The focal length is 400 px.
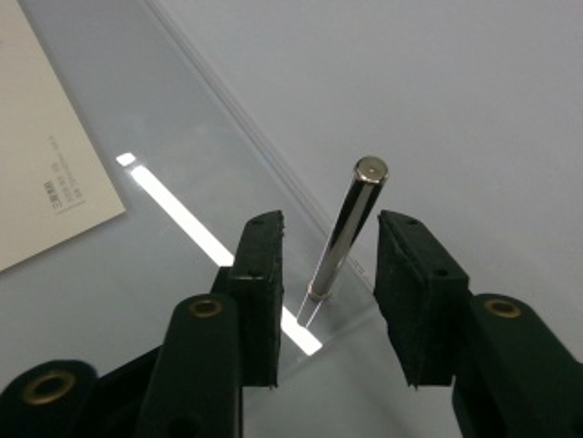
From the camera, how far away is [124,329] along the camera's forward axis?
119mm

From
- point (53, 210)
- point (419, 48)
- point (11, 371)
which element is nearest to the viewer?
point (11, 371)

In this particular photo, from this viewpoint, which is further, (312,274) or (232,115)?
(232,115)

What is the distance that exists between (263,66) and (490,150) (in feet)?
0.332

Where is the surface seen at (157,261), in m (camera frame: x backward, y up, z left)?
(-0.129, -0.014, 0.043)

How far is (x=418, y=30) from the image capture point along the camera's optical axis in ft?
0.616

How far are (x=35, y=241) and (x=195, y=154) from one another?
0.060m

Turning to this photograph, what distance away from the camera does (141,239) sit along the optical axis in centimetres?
13.2

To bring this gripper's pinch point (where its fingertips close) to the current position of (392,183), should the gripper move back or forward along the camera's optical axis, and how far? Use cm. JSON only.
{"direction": "forward", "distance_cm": 3.7}

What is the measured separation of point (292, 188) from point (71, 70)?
0.338 ft

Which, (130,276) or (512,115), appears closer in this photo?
(130,276)

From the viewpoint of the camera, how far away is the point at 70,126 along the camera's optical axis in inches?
5.85

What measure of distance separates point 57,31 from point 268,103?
0.317 feet

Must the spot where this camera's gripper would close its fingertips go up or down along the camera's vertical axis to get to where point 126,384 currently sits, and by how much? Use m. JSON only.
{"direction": "down", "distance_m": 0.018}

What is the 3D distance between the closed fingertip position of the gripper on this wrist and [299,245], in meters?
0.024

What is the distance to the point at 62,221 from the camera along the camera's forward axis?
132 millimetres

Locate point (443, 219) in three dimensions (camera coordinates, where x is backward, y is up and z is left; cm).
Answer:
(-14.4, 0.0, -5.6)

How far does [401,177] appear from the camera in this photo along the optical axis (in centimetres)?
15.1

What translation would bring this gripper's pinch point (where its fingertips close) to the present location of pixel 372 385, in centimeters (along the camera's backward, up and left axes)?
(-0.6, -4.3, -1.4)

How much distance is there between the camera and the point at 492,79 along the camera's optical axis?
0.581 feet

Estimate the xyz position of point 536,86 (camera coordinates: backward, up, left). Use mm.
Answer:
(-177, 60, -112)

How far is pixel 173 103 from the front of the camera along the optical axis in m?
0.157

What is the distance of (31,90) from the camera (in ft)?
0.508

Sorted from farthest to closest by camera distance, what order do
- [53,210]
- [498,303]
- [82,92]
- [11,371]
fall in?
[82,92], [53,210], [11,371], [498,303]

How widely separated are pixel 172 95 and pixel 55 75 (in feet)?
0.154

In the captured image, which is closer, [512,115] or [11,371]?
[11,371]

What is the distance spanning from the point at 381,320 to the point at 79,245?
0.101 metres
